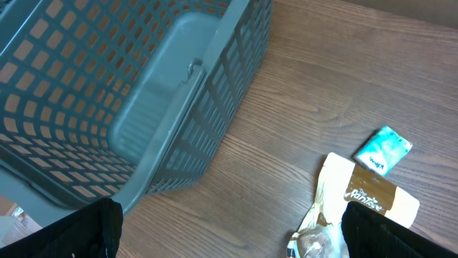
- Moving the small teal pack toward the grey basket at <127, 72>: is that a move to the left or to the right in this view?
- left
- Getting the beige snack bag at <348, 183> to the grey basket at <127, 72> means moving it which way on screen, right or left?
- left
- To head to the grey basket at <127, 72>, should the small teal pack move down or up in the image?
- up
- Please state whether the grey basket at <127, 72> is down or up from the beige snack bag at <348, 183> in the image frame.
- up
